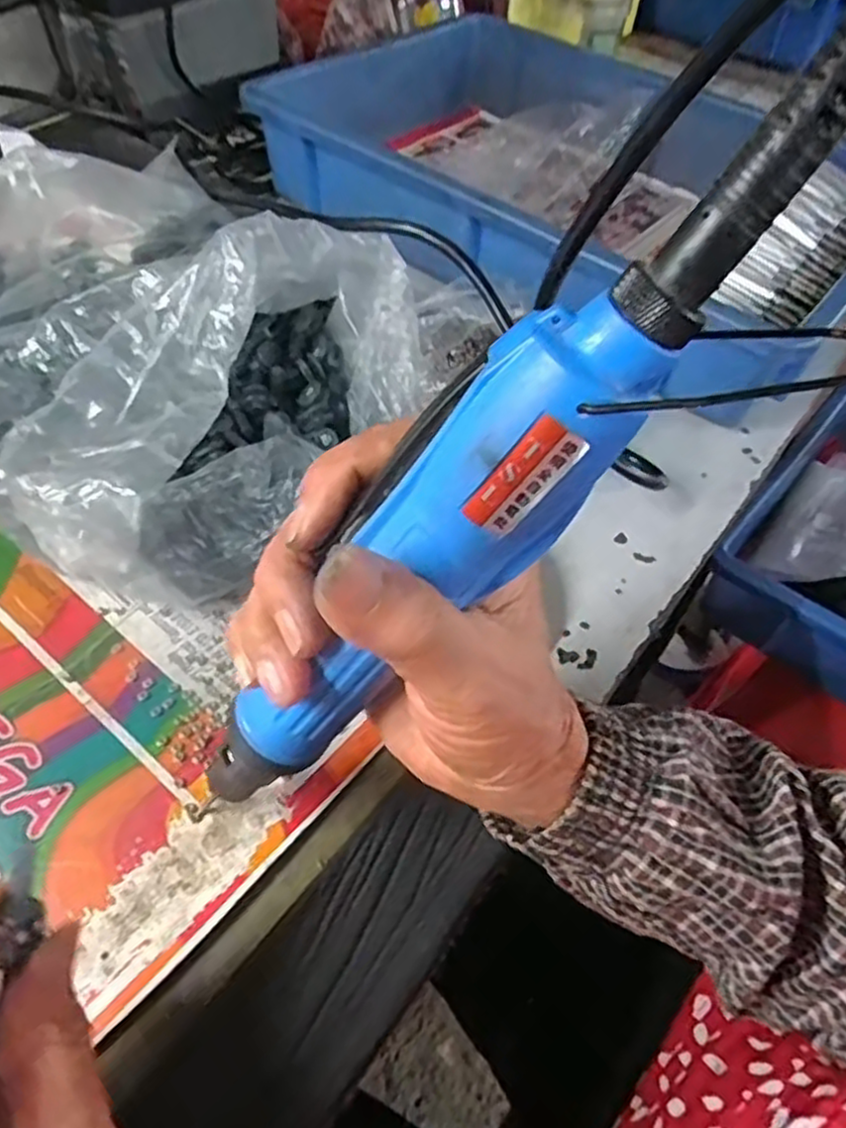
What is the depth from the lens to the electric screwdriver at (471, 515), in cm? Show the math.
Opposite edges: (612, 294), (226, 803)
Actual size across the view ≈ 16.7 cm
Size in pixels = √((612 − 226)² + (803 − 294)²) = 639 px
Focal length ≈ 740 px
Distance = focal length × actual size ÷ size in pixels = 740 × 16.7 ÷ 639 = 19.3 cm
